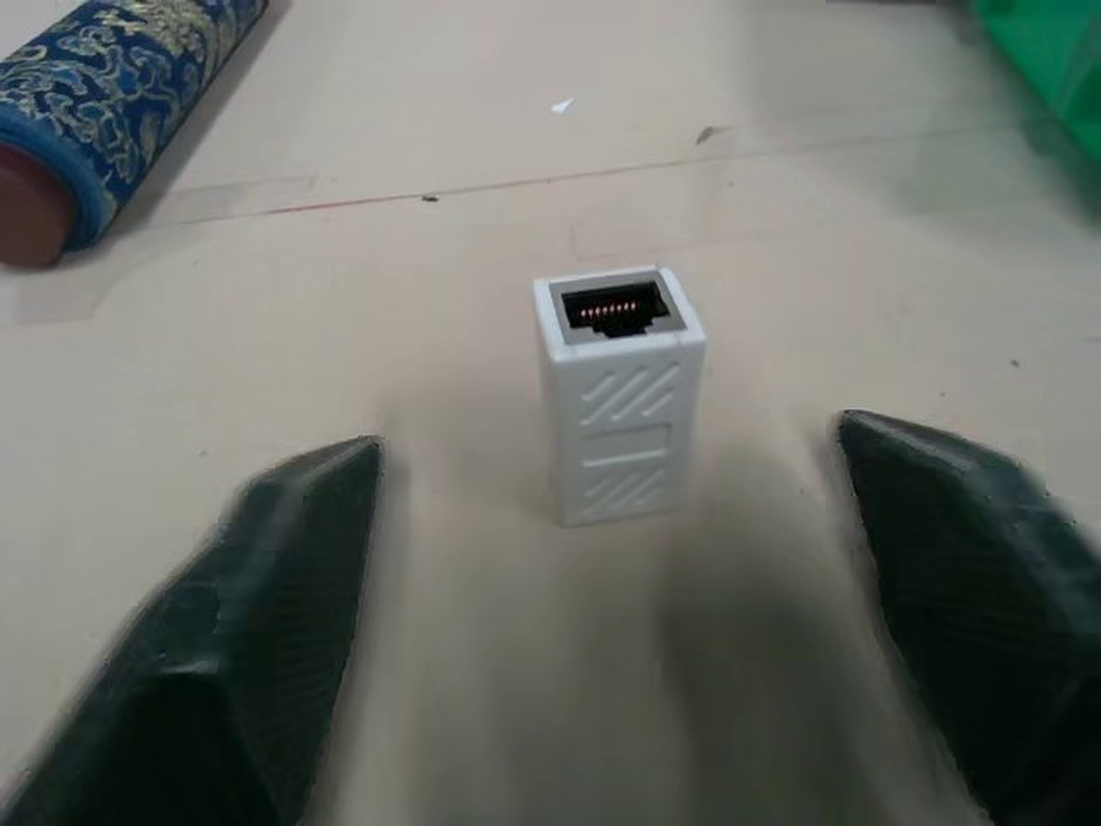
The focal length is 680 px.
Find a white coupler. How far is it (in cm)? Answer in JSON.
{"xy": [618, 394], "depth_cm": 9.0}
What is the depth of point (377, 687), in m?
0.086
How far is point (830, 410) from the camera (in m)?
0.111
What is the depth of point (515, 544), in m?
0.099
